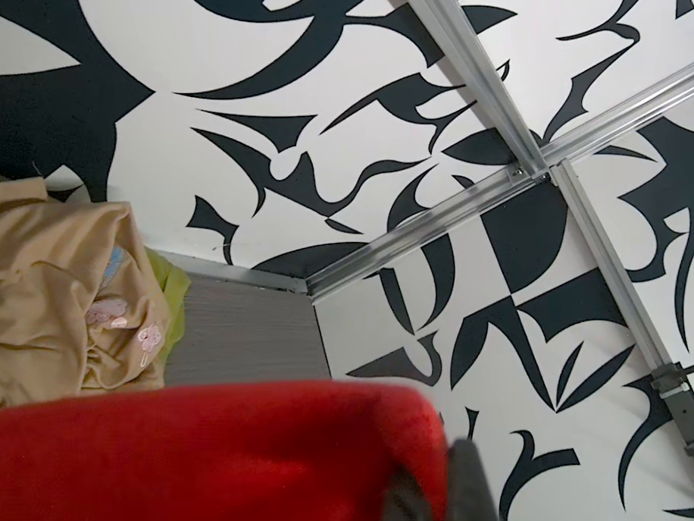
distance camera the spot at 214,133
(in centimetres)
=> The depth is 50.0 cm.
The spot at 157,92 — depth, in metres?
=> It's about 0.434 m away.
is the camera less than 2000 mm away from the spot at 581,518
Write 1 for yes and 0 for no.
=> 1
